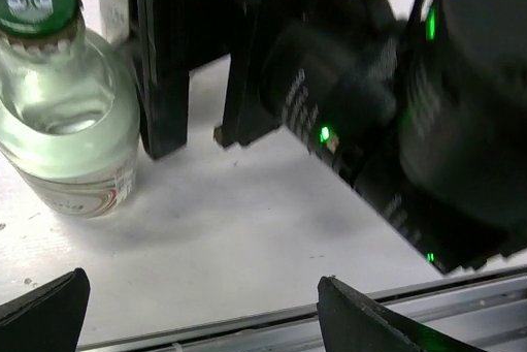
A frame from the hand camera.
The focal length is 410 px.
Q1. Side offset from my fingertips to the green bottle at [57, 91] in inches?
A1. Left: 2.1 in.

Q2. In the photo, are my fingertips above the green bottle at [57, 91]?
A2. No.

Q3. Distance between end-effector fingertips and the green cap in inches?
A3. 4.1 in.

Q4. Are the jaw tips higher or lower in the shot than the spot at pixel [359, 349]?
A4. Higher.

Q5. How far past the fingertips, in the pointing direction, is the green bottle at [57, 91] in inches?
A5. 2.1 in.

